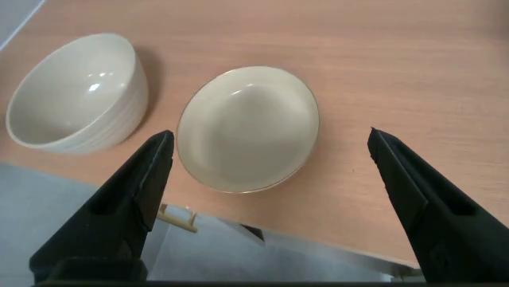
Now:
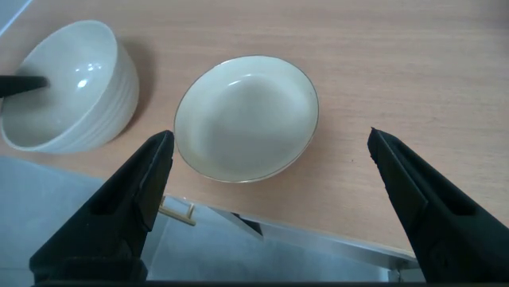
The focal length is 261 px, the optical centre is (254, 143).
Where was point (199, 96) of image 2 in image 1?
[201, 105]
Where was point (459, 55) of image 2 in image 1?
[459, 65]
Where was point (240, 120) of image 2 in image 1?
[242, 130]
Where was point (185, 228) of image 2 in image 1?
[187, 235]
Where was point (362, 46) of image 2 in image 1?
[362, 56]
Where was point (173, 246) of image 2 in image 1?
[174, 252]
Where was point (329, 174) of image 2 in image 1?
[330, 185]
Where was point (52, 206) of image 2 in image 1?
[53, 212]
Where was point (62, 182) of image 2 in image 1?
[64, 189]
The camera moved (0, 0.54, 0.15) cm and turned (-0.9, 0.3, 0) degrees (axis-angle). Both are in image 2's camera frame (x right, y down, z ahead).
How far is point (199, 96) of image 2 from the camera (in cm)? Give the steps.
Match in image 1: (201, 105)
Lens distortion: small
With the camera's turn undone = (201, 105) rotated by (0.9, -0.3, 0) degrees = (199, 101)
Shift in y = 101 - 96 = 5 px, too small to triangulate
Estimated depth ≈ 28.9 cm
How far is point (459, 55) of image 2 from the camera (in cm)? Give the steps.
Match in image 1: (459, 65)
Lens distortion: small
With the camera's turn undone = (459, 65) rotated by (0.9, -0.3, 0) degrees = (458, 61)
Shift in y = 61 - 55 = 6 px, too small to triangulate
Estimated depth ≈ 26.7 cm
